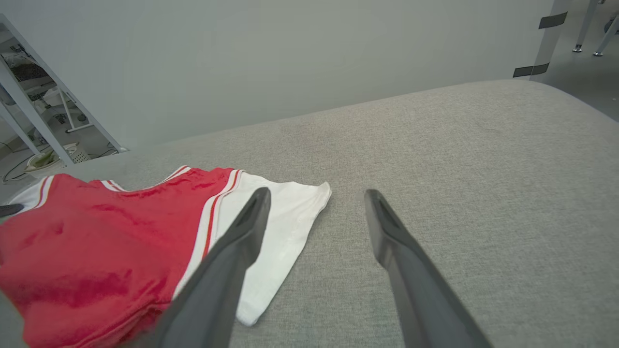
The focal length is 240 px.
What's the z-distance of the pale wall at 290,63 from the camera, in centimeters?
52.9

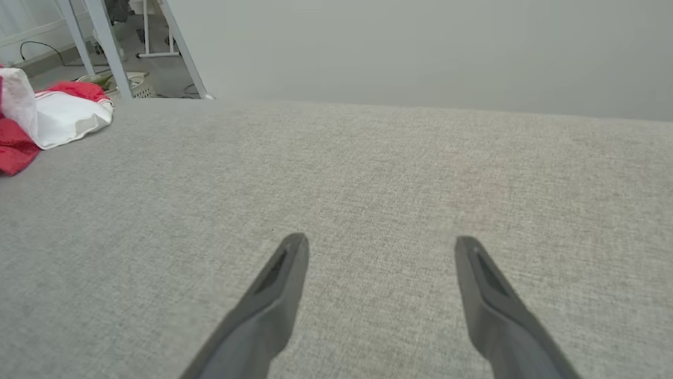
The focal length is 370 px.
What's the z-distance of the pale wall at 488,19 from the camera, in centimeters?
42.3

